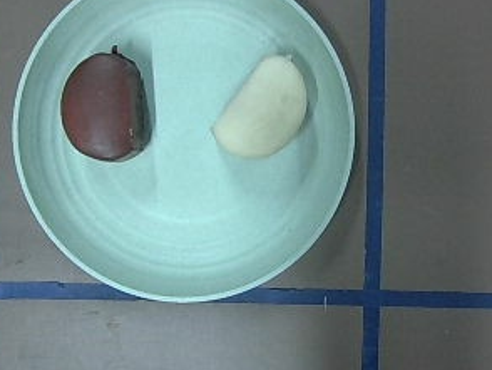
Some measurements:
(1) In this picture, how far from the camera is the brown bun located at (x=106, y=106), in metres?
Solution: I'd say 0.436 m.
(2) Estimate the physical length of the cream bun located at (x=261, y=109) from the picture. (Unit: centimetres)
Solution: Somewhere around 6.0 cm.
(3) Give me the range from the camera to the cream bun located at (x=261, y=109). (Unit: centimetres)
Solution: 44.1 cm or so.
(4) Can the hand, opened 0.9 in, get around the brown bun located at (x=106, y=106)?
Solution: No
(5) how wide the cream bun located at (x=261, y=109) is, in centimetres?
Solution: Probably around 4.2 cm.
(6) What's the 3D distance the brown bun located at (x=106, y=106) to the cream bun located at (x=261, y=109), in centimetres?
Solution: 8.8 cm
